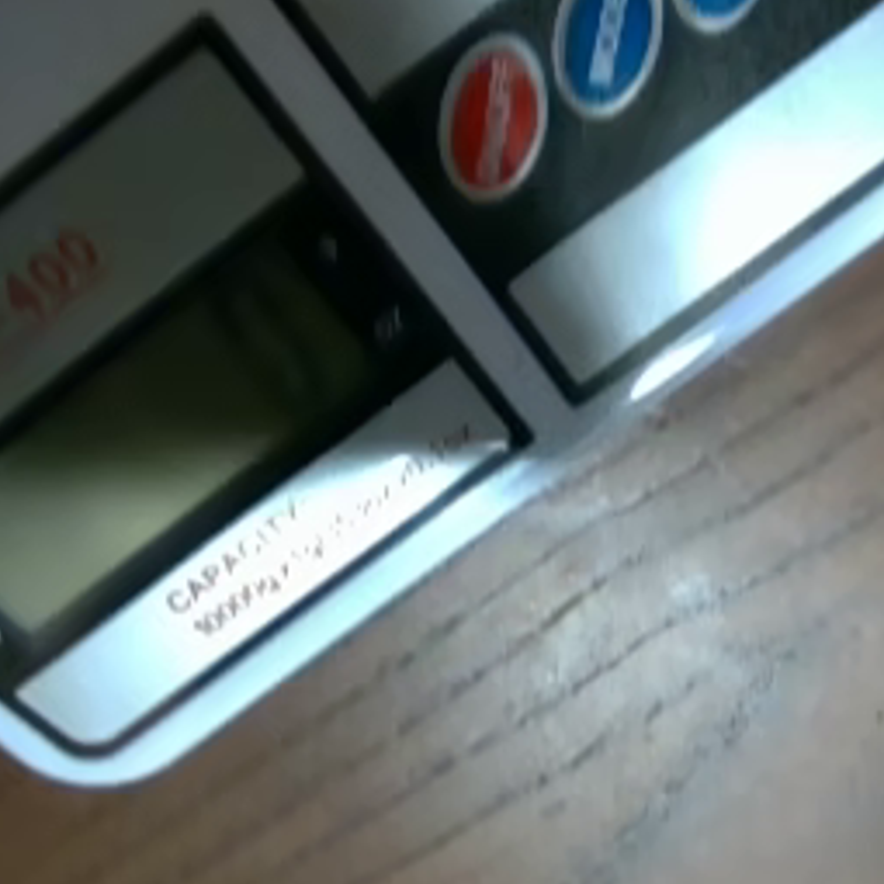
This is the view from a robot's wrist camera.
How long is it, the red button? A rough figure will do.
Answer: 15 millimetres end to end.
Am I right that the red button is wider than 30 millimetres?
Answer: No.
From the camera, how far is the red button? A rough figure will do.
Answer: It's about 113 millimetres away.
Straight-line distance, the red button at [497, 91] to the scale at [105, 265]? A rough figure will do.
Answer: It comes to 43 millimetres.
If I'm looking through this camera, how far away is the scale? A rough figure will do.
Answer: Looks like 113 millimetres.
